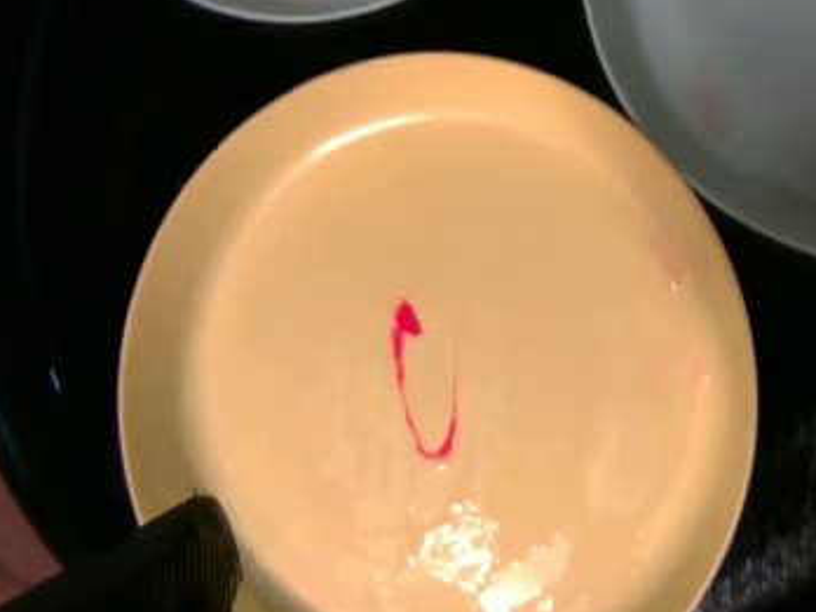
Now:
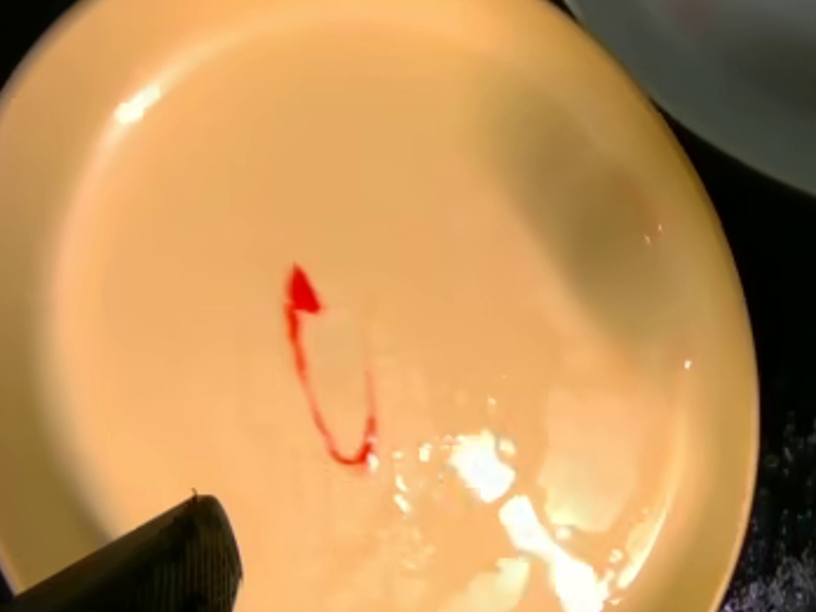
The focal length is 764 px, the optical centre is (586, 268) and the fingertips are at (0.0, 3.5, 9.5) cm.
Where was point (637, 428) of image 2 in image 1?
[661, 438]
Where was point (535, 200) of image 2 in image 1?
[597, 260]
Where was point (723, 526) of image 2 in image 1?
[722, 516]
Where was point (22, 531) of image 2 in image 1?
[153, 491]
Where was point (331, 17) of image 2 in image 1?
[455, 119]
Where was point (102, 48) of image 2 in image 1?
[283, 132]
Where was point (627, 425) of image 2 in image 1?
[654, 435]
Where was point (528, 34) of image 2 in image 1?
[603, 136]
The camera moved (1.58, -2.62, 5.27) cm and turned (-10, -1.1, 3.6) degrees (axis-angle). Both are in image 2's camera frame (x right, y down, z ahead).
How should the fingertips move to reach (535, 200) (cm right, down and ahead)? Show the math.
Same point in image 1: (597, 260)
Lens distortion: small
With the camera's turn undone = (597, 260) rotated by (10, 1.1, -3.6) degrees = (607, 124)
Parallax in y = 124 - 200 = -76 px
Pixels from centre = 124 - 268 = -144 px
Depth = (focal length * move down - pixels from centre * move ahead) / parallax = (764 * (-2.62) - (-144) * 5.27) / (-76) = (-2001.68 - (-758.88)) / (-76) = -1242.8 / (-76) = 16.4 cm
Right of the camera = (x - centre x) * depth / focal length = (535 - 586) * 16.4 / 764 = -1.1 cm
Down from the camera = (y - centre y) * depth / focal length = (200 - 268) * 16.4 / 764 = -1.5 cm
Offset = (right, down, depth) - fingertips = (-1.1, -1.5, 16.4) - (0.0, 3.5, 9.5) = (-1.1, -5.0, 6.9) cm
Is that point where the fingertips would close? no
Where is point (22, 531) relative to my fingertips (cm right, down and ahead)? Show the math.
Same point in image 1: (153, 491)
Lens distortion: small
With the camera's turn undone = (153, 491) rotated by (10, 1.1, -3.6) degrees = (198, 375)
Parallax in x = 198 - 22 = 176 px
Pixels from centre = 198 - 586 = -388 px
Depth = (focal length * move right - pixels from centre * move ahead) / parallax = (764 * 1.58 - (-388) * 5.27) / 176 = (1207.12 - (-2044.76)) / 176 = 3251.88 / 176 = 18.5 cm
Right of the camera ≈ -13.9 cm
Down from the camera ≈ 6.4 cm
Offset = (right, down, depth) - fingertips = (-13.9, 6.4, 18.5) - (0.0, 3.5, 9.5) = (-13.9, 2.9, 9.0) cm
Is that point where the fingertips would close? no
